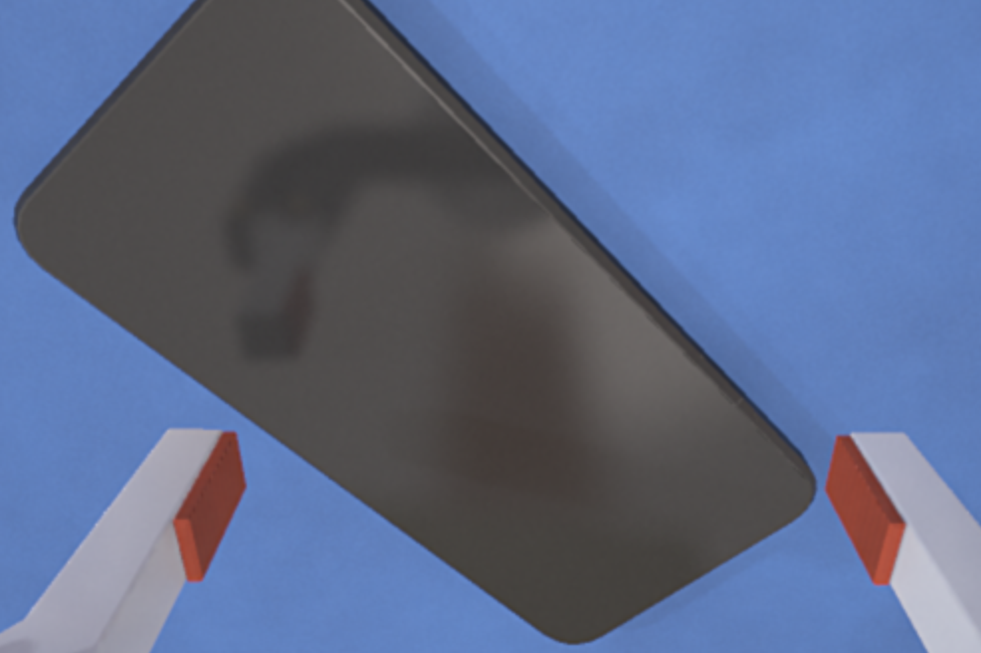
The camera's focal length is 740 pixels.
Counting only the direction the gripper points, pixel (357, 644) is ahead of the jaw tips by 1 inch.
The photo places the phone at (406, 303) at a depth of 5 inches.
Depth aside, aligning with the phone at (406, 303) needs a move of 1 inch left and 1 inch up.
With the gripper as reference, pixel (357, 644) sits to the left.
